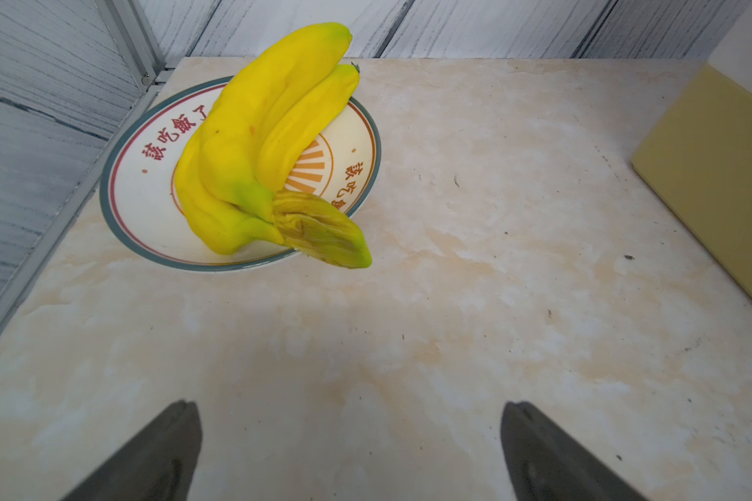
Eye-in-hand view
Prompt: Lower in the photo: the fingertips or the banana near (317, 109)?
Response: The fingertips

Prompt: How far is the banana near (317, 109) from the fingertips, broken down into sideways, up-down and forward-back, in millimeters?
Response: Left: 17 mm; up: 50 mm; forward: 191 mm

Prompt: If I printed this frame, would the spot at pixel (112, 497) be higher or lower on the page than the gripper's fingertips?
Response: Lower

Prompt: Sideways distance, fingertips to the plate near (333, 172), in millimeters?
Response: Left: 4 mm

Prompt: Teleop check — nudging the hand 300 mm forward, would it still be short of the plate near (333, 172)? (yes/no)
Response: No

